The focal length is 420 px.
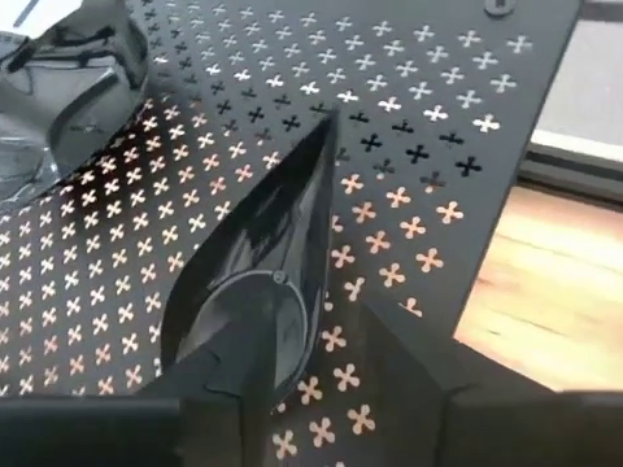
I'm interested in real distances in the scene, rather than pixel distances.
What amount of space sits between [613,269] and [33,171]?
283 mm

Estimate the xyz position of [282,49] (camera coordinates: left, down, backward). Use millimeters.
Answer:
(12, -76, -173)

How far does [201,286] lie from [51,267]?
0.078 meters

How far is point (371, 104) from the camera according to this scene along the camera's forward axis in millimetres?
151

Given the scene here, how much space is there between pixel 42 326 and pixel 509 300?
0.232m

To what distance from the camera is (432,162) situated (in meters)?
0.136

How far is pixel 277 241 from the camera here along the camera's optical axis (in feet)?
0.424

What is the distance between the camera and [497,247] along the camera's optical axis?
0.839 ft

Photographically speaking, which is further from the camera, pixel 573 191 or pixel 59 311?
pixel 573 191

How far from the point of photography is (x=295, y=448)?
0.377 feet

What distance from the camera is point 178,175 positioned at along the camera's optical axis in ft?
0.535

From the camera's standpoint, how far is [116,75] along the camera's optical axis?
160mm

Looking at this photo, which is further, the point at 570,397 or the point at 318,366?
the point at 318,366

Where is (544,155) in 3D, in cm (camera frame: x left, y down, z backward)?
(-13.2, -4.5, -24.9)

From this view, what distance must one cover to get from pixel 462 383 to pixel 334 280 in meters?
0.068

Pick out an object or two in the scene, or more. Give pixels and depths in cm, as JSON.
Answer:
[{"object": "teardrop plate", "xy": [258, 278], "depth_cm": 12.9}]

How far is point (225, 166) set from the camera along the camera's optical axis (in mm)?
159

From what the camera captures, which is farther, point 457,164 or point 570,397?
point 457,164
